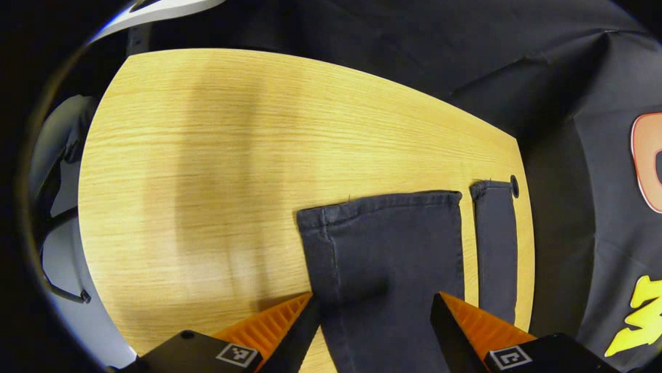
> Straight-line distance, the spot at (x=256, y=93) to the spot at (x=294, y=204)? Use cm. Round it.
Roughly 10 centimeters
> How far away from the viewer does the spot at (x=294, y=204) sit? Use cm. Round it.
Roughly 16 centimeters
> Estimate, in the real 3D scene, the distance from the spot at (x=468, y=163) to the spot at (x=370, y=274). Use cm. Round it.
Roughly 24 centimeters
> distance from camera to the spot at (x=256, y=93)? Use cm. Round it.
Roughly 16 centimeters
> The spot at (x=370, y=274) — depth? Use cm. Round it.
Roughly 17 centimeters
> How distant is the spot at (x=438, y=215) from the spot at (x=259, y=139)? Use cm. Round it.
Roughly 20 centimeters
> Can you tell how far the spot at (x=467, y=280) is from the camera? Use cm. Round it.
Roughly 24 centimeters
